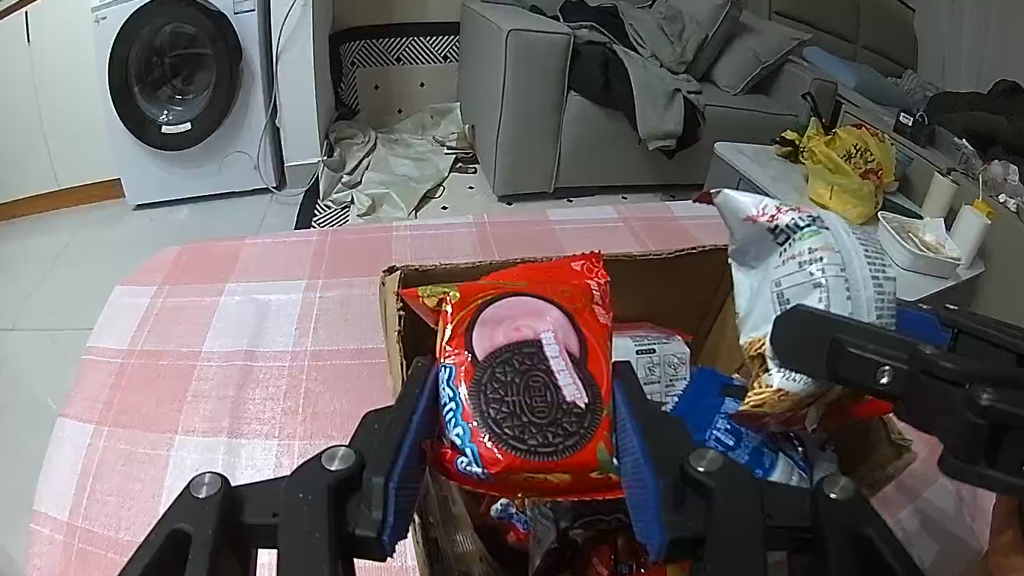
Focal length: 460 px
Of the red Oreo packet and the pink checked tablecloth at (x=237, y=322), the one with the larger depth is the pink checked tablecloth.
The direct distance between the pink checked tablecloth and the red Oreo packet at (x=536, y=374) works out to 37.4 cm.
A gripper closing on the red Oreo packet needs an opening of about 4.2 cm.
